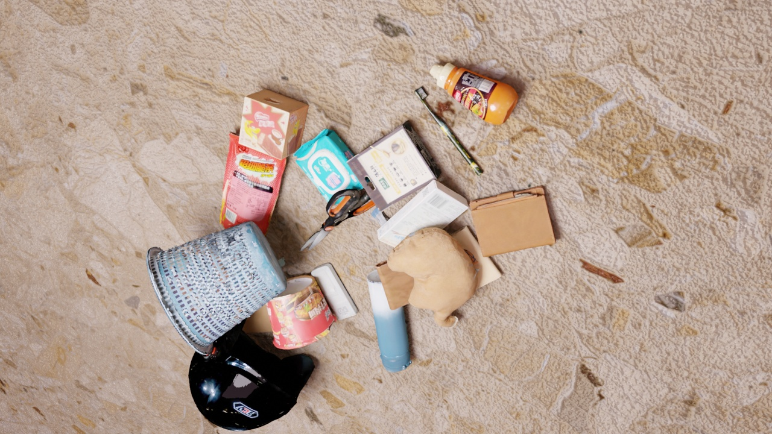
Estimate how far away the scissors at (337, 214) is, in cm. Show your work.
Opposite edges: (300, 250), (372, 201)
Actual size parallel to the image plane ≈ 17.0 cm
Size in pixels = √((372 − 300)² + (250 − 201)²) = 87 px
Focal length ≈ 550 px
Distance = focal length × actual size / size in pixels = 550 × 17.0 / 87 = 107.5 cm
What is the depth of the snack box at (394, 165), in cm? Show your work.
Opposite edges: (363, 188), (425, 147)
Actual size parallel to the image plane ≈ 13.3 cm
Size in pixels = √((425 − 363)² + (188 − 147)²) = 74 px
Distance = focal length × actual size / size in pixels = 550 × 13.3 / 74 = 98.9 cm
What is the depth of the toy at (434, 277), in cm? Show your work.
Opposite edges: (389, 253), (456, 320)
Actual size parallel to the image plane ≈ 17.4 cm
Size in pixels = √((456 − 389)² + (320 − 253)²) = 95 px
Distance = focal length × actual size / size in pixels = 550 × 17.4 / 95 = 100.7 cm
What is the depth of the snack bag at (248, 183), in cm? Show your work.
Opposite edges: (238, 135), (224, 228)
Actual size parallel to the image plane ≈ 18.9 cm
Size in pixels = √((238 − 224)² + (228 − 135)²) = 94 px
Distance = focal length × actual size / size in pixels = 550 × 18.9 / 94 = 110.6 cm
